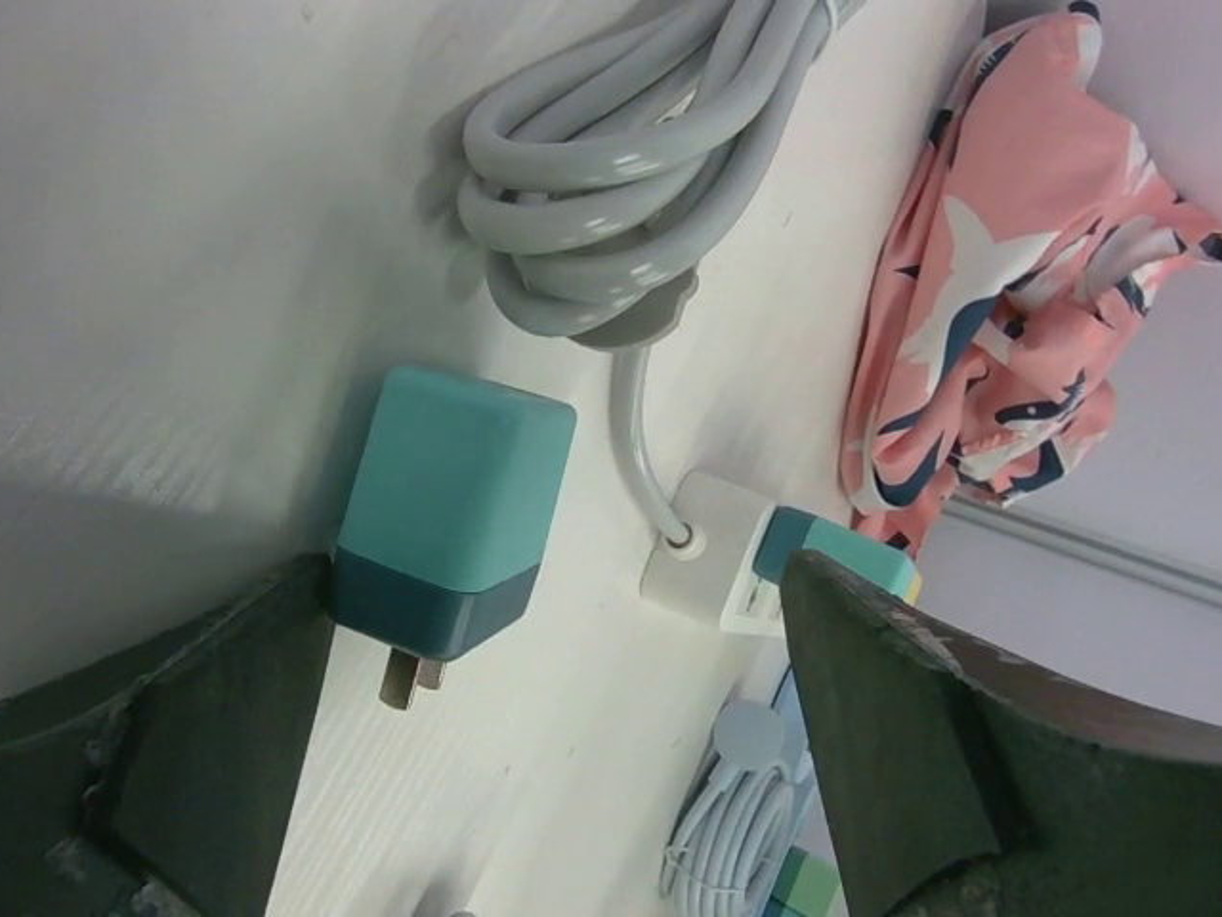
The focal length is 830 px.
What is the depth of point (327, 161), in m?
0.124
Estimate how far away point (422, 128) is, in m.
0.138
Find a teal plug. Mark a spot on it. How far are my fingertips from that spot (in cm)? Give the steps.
Where the fingertips would meet: at (554, 564), depth ≈ 14.9 cm
Teal plug: at (459, 478), depth ≈ 13.8 cm
Ahead = object depth - fingertip depth = 13.8 - 14.9 = -1.1 cm
Right of the fingertips ≈ -1.6 cm
Down from the fingertips ≈ -1.6 cm
Straight-line distance = sqrt(ahead^2 + right^2 + down^2) = sqrt((-1.1)^2 + (-1.6)^2 + (-1.6)^2) = 2.5 cm
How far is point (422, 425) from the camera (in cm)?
14.0
